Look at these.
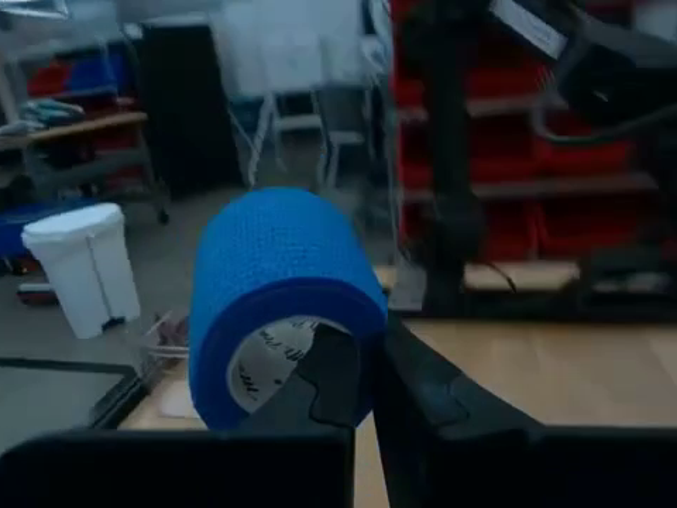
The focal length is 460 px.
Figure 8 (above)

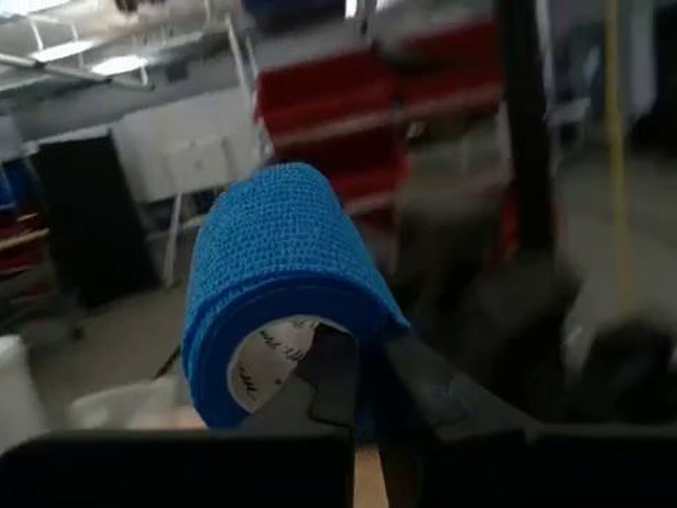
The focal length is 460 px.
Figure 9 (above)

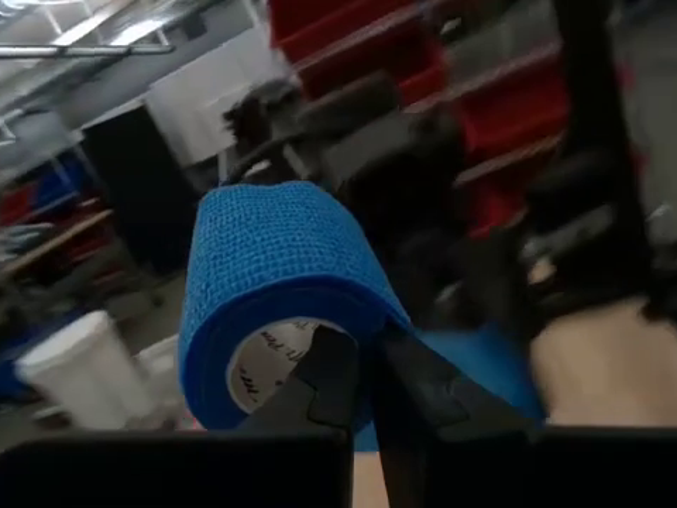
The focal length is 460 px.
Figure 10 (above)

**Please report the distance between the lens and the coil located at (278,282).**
89 mm

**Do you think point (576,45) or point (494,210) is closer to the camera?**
Point (576,45)

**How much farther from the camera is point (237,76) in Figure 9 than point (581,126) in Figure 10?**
4443 mm

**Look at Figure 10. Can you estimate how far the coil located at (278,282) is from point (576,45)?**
494 mm

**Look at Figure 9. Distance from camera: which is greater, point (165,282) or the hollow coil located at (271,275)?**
Point (165,282)

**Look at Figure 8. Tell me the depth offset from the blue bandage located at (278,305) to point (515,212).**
1844 mm

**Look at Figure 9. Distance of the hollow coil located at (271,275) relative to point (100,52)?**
5694 mm

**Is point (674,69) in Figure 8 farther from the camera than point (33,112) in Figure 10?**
No

